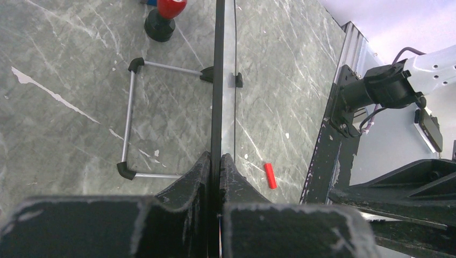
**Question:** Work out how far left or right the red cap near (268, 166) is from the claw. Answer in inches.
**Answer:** From here, 2.9 inches to the right.

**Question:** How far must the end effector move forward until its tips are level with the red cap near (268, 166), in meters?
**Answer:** It's 0.115 meters.

